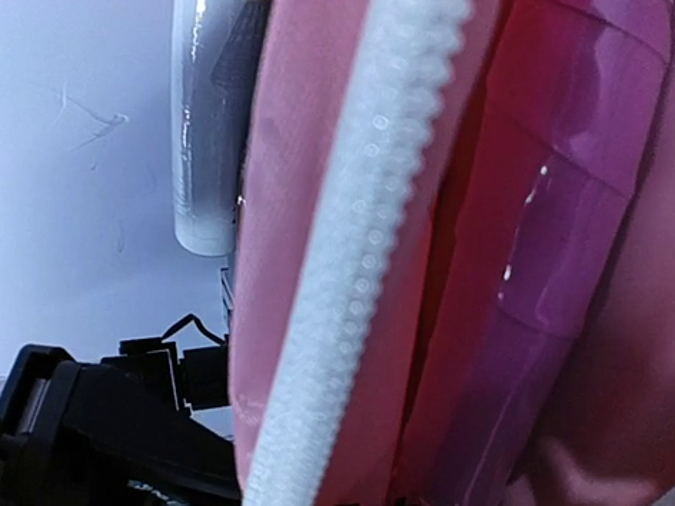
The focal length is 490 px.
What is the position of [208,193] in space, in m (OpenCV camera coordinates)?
(-0.094, -0.043, 0.341)

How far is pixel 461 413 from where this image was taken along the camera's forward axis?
90 mm

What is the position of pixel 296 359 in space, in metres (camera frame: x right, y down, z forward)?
(-0.006, 0.015, 0.065)

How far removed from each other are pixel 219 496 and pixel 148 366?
354mm

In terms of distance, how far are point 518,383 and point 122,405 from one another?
8.9 centimetres

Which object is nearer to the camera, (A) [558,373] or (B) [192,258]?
(A) [558,373]

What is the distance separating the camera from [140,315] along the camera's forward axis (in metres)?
0.663

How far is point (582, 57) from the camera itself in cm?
6.4

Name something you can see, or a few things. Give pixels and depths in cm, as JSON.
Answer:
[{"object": "racquet handle", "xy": [547, 285], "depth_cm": 7.7}]

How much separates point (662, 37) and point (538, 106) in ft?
0.079

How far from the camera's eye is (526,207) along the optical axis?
7.6cm

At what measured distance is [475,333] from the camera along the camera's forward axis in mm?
86

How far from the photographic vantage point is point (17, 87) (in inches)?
20.44

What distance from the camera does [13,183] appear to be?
550mm

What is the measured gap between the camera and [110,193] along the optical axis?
0.600m

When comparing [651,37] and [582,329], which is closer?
[651,37]

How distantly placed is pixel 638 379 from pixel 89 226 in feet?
2.168

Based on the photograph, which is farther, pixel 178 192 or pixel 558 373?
pixel 178 192
